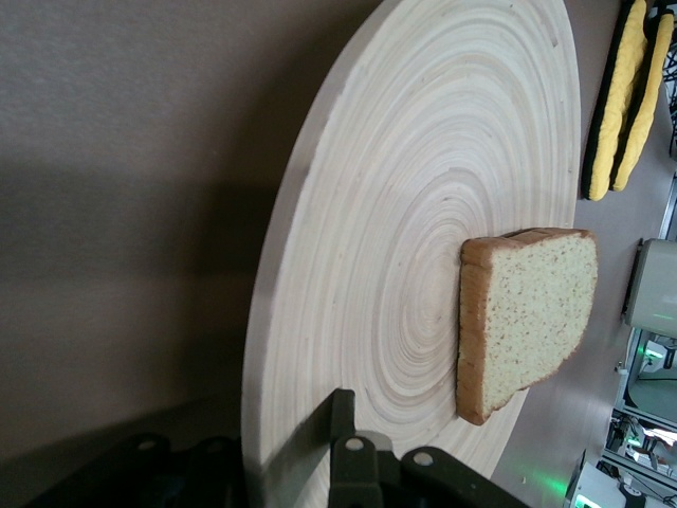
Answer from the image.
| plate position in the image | column 423, row 192 |
